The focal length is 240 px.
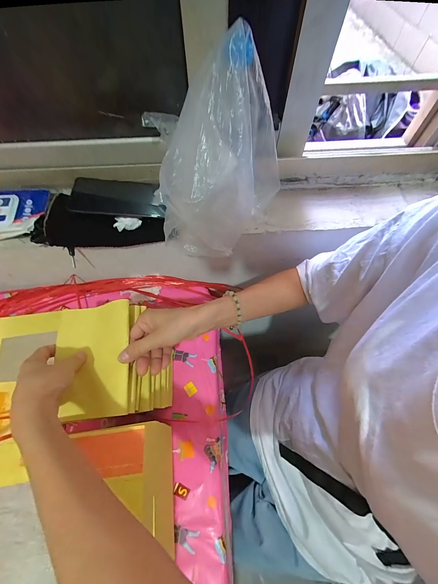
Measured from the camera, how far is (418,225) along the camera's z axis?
0.755ft

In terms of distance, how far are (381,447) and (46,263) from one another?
577mm

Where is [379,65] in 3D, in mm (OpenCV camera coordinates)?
(669, -948, 987)

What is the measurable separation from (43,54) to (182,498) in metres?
0.879

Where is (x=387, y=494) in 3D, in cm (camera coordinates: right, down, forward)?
(13.7, 16.4, 19.2)

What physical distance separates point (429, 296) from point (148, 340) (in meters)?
0.306

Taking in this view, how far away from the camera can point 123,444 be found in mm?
265

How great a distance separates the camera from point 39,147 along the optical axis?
368 mm

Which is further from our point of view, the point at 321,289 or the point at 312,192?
the point at 312,192

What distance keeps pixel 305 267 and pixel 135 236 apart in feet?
0.962

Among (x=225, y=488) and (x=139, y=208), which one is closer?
(x=225, y=488)

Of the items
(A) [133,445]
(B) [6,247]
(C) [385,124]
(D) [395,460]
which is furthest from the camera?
(C) [385,124]

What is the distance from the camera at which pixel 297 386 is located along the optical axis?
1.508ft

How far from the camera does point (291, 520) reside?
1.469 ft

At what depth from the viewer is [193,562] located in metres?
0.320

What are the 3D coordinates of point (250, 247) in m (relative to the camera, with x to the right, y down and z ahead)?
(0.061, -0.086, 0.452)

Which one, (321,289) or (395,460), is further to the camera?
(321,289)

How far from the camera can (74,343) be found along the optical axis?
36.0 cm

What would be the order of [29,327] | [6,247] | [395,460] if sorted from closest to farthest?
[395,460] < [6,247] < [29,327]

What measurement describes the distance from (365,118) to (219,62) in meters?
1.175

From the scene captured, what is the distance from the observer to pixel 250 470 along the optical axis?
0.516m

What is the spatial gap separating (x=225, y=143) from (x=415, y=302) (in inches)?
9.60

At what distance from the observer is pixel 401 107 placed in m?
1.066
